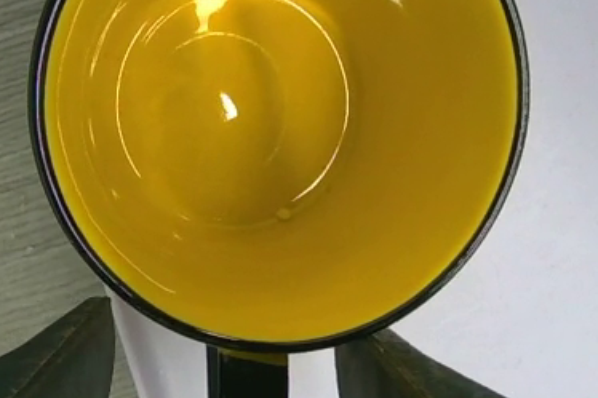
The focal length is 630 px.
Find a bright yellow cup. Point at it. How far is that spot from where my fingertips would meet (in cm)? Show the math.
Where the fingertips would meet: pixel (221, 314), depth: about 14.9 cm
Bright yellow cup: pixel (282, 72), depth: about 16.9 cm
Forward = object depth - fingertip depth = 16.9 - 14.9 = 2.0 cm
Right of the fingertips: about 1.6 cm
Down from the fingertips: about -6.3 cm
Total distance = sqrt(forward^2 + right^2 + down^2) = sqrt(2.0^2 + 1.6^2 + (-6.3)^2) = 6.8 cm
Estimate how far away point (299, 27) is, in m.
0.162
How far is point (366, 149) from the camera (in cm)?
15.8
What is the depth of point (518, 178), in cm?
20.8
